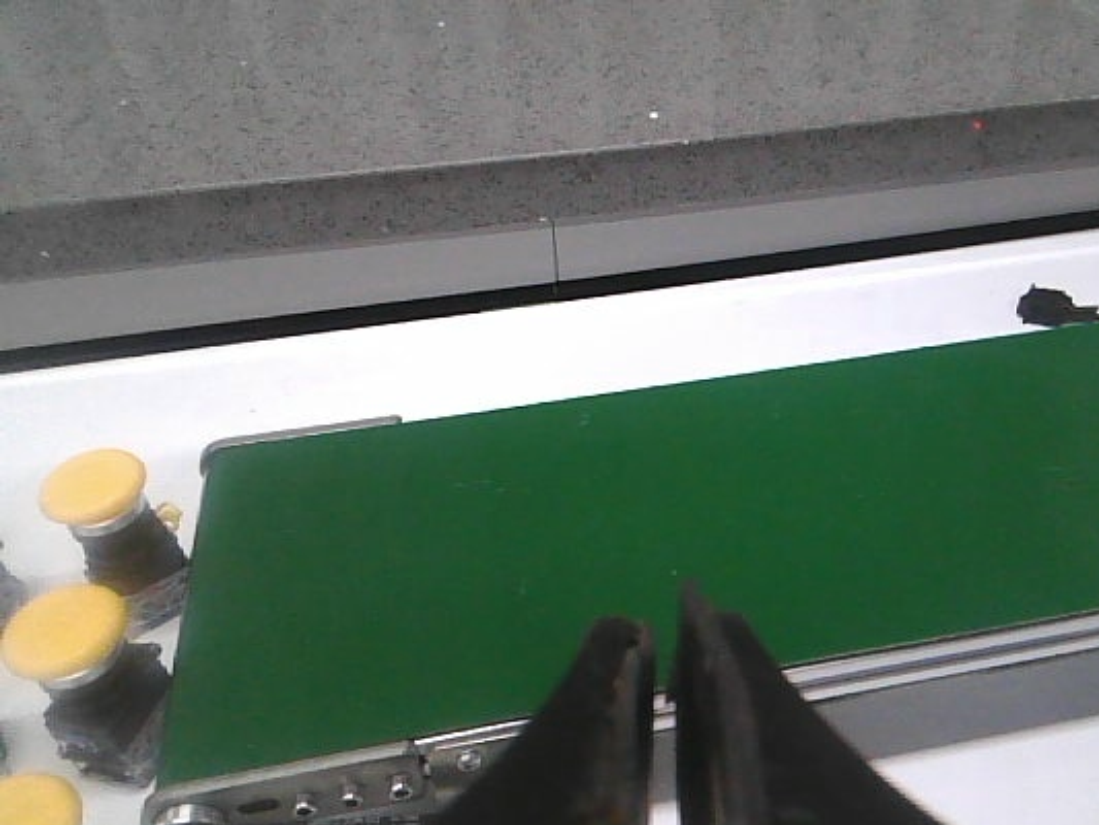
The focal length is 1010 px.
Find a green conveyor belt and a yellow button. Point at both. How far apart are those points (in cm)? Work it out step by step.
Green conveyor belt: pixel (401, 582), depth ~ 36.1 cm
Yellow button: pixel (93, 485), depth ~ 39.0 cm
Gap in the image plane ~ 12.9 cm
Depth gap = 39.0 - 36.1 = 2.9 cm
Total distance = sqrt(gap in the image plane**2 + depth gap**2) = sqrt(12.9**2 + 2.9**2) = 13.2 cm
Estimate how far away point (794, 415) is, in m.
0.422
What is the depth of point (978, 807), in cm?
37.2
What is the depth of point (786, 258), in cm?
62.3
